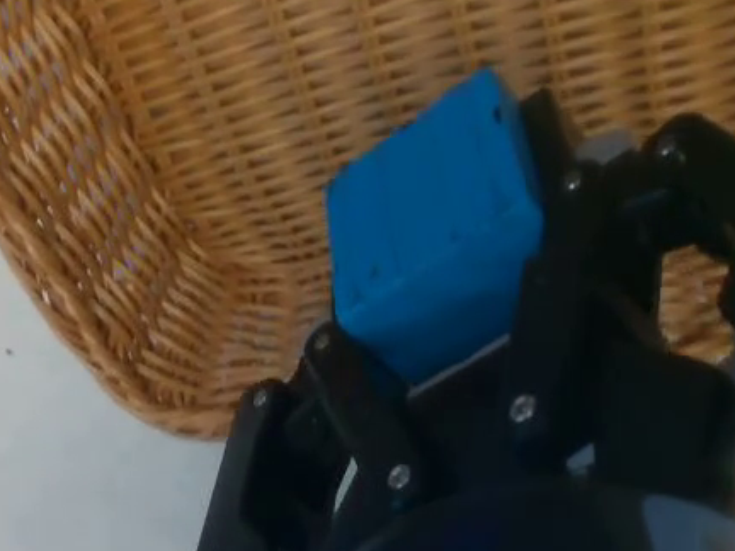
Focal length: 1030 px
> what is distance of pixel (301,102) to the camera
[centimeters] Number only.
32
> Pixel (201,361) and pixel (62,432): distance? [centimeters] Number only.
13
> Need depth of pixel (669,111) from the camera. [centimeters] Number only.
30
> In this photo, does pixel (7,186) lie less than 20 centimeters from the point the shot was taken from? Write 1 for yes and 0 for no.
0
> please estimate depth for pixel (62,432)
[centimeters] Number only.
44
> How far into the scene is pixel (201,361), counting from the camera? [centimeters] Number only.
35
